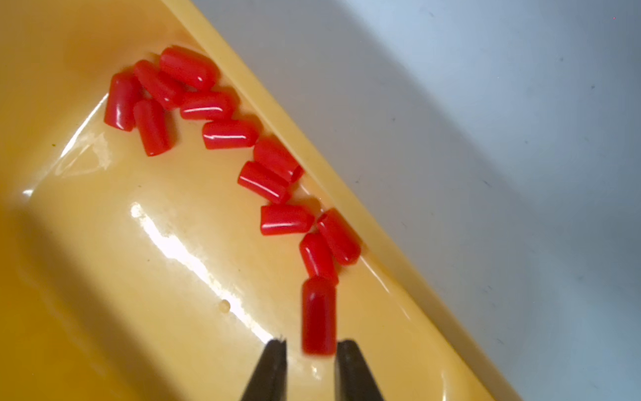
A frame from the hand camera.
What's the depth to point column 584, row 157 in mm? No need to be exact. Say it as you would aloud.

One hundred forty-seven millimetres

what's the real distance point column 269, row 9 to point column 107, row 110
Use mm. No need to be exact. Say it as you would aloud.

Eighty-five millimetres

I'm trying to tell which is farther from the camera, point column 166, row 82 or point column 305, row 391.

Point column 305, row 391

